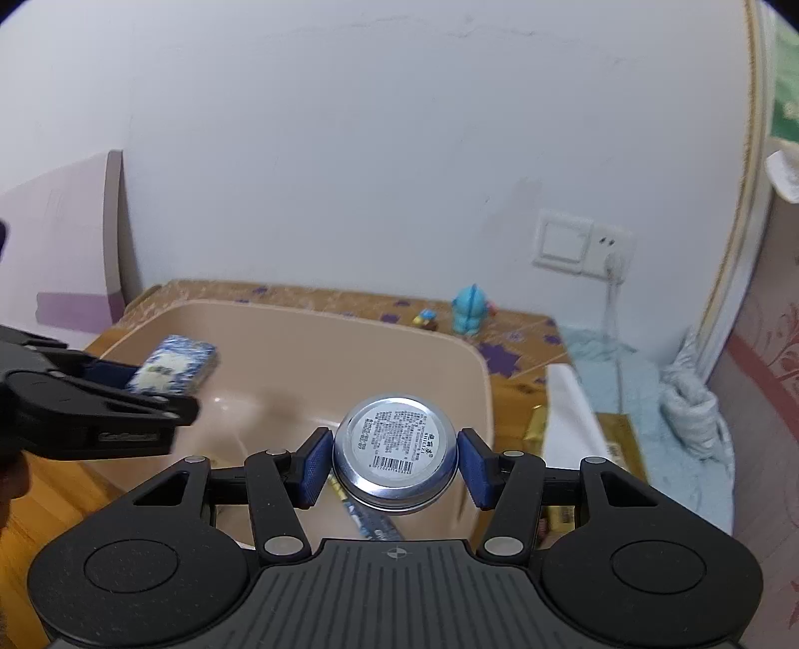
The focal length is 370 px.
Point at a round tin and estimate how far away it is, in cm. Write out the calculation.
Pixel: (395, 449)
Endpoints: (334, 447), (457, 460)
Size in the image = √((457 − 334)² + (460 − 447)²) = 124 px
Actual size ≈ 4.3 cm
Distance from the camera = focal length × actual size / size in the image = 370 × 4.3 / 124 = 12.8 cm
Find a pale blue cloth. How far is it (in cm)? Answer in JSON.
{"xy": [700, 485], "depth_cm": 36.8}
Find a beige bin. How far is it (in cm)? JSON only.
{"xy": [292, 370], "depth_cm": 33.9}
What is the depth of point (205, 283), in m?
0.632
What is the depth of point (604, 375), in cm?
49.0
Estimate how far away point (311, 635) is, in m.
0.037
